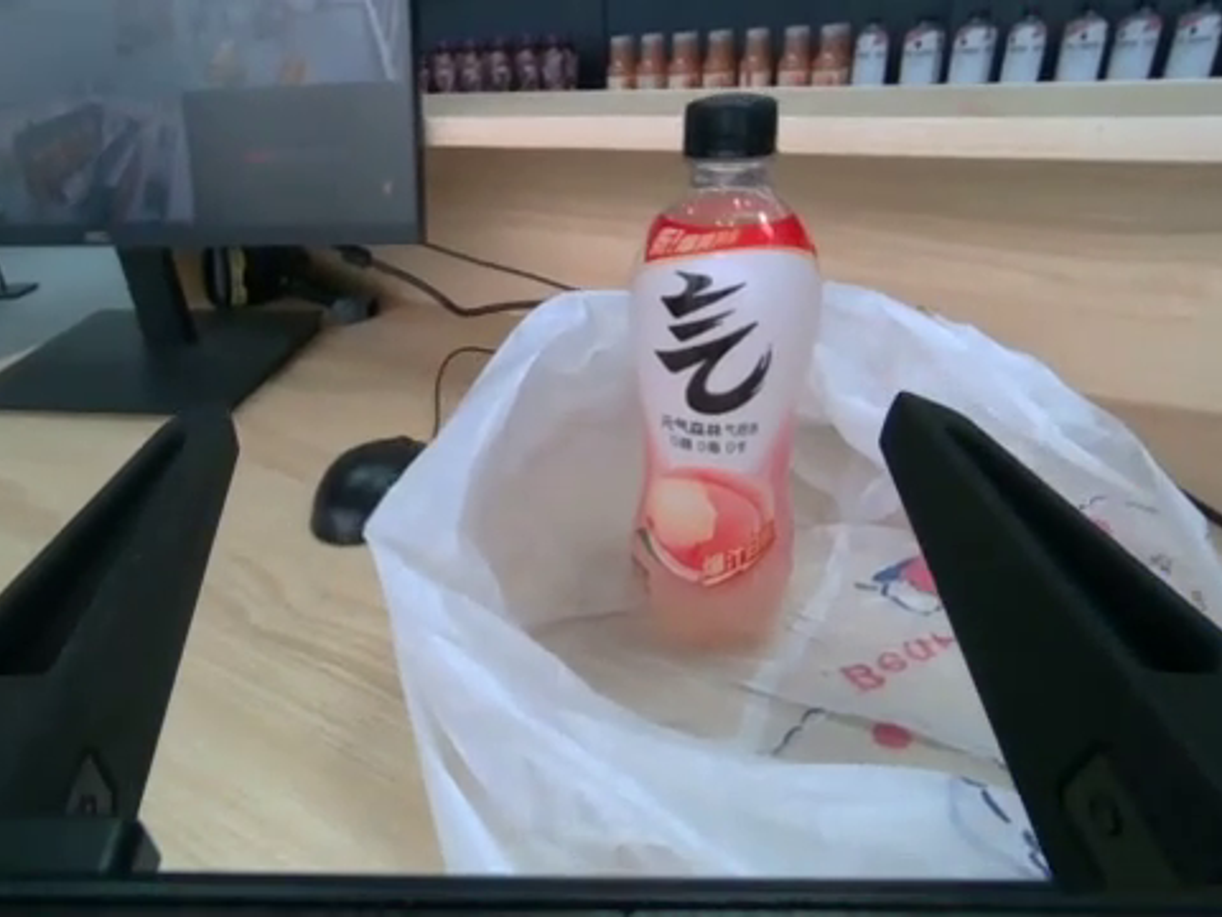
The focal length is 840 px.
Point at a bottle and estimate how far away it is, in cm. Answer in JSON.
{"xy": [726, 278], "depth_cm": 26.7}
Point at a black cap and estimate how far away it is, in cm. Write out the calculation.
Position in the image: (731, 118)
Endpoints: (686, 126), (775, 126)
Apparent span = 775 - 686 = 89 px
True span: about 2.8 cm
Depth = focal length * true span / apparent span = 840 * 2.8 / 89 = 26.4 cm
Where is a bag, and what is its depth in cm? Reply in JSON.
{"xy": [759, 803], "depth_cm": 24.3}
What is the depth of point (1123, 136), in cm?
36.4
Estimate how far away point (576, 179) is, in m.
0.616
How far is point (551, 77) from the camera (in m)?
1.912
